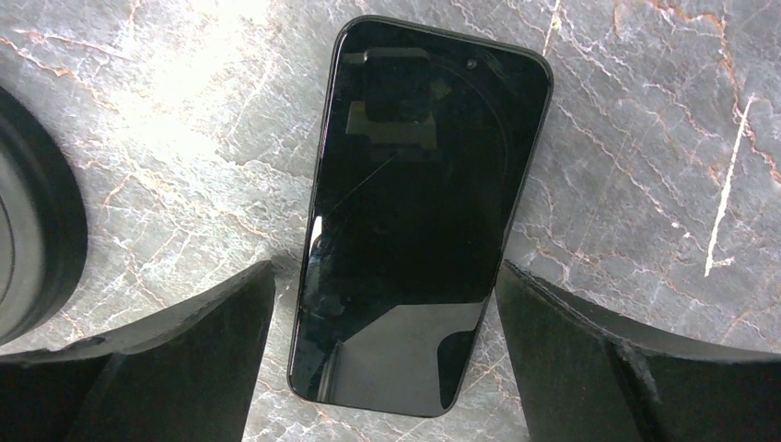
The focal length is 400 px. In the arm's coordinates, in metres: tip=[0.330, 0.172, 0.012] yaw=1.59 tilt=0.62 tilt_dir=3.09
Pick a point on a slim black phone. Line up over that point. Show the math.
Slim black phone: at (437, 98)
Where the gripper would land: (384, 267)
Offset right in the image ≈ 0.018 m
Offset up in the image ≈ 0.060 m
Image right, in the arm's axes = (cos(yaw), sin(yaw)) = (cos(1.59), sin(1.59)) = (-0.019, 1.000)
Image up, in the arm's axes = (-sin(yaw), cos(yaw)) = (-1.000, -0.019)
Move = offset right * image right + offset up * image up = 0.018 * (-0.019, 1.000) + 0.060 * (-1.000, -0.019) = (-0.060, 0.017) m
Target = tip + move = (0.330, 0.172) + (-0.060, 0.017) = (0.270, 0.189) m
Length of the move = sqrt((-0.060)^2 + 0.017^2) = 0.062 m
Already lined up (within 0.02 m)? 0.062 >= 0.02, so no
